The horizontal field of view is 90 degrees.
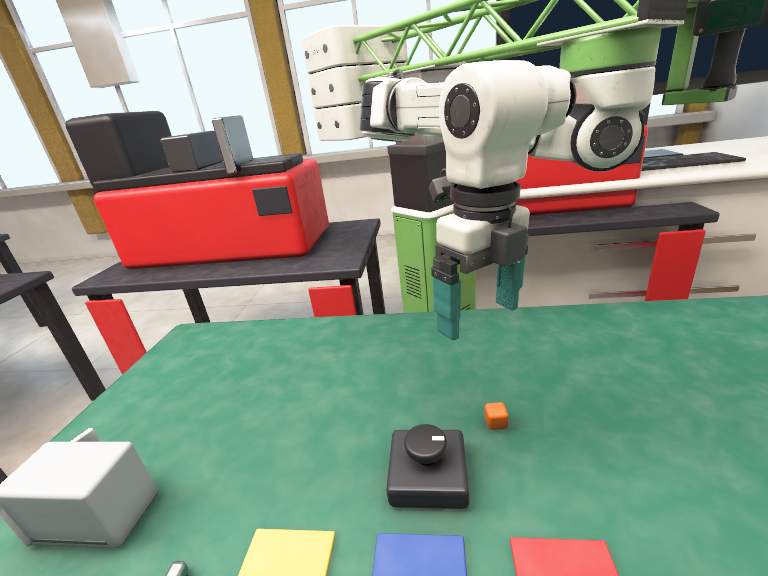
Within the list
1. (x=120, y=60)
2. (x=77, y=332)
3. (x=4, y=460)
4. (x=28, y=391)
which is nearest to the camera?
(x=4, y=460)

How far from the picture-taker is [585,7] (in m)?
0.676

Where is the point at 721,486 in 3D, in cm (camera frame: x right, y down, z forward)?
(40.0, 23.5, 45.3)

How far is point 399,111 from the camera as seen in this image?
0.544 meters

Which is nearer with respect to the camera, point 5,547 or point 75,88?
point 5,547

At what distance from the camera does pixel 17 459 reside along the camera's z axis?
5.438ft

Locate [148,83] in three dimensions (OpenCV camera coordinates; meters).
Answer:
(-2.083, -1.809, 3.379)

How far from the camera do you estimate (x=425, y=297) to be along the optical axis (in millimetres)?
1080

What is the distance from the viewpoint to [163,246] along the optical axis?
1501 millimetres

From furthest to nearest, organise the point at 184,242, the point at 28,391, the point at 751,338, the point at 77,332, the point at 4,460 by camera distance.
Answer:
the point at 77,332 → the point at 28,391 → the point at 4,460 → the point at 184,242 → the point at 751,338

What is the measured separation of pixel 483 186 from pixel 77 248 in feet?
17.380

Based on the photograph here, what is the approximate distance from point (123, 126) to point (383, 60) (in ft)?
3.340

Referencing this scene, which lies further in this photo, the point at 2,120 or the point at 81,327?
the point at 2,120

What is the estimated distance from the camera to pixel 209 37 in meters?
3.170

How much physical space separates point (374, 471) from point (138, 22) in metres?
4.143

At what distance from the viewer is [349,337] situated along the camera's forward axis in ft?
2.751

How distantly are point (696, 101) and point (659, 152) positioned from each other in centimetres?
139.4

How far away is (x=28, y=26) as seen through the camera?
3.272m

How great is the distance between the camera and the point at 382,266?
3126mm

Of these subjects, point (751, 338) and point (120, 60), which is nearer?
point (751, 338)

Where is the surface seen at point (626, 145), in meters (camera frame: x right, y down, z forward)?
(0.401, -0.236, 0.632)

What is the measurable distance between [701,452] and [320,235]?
140.8 centimetres

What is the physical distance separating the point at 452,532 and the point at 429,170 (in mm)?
746
